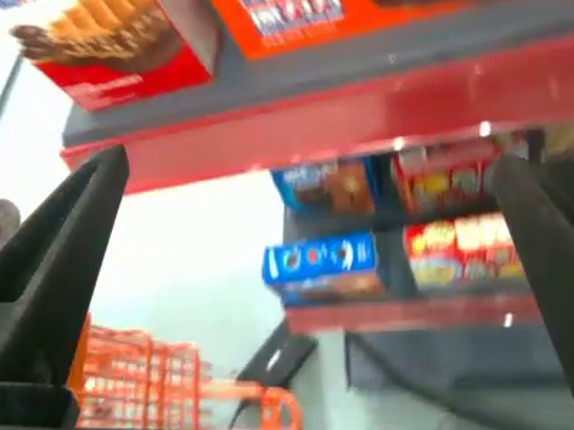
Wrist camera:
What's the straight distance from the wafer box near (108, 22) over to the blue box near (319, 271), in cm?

approx. 38.8 centimeters

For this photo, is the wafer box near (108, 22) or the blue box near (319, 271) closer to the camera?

the wafer box

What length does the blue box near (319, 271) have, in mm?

approx. 142 millimeters

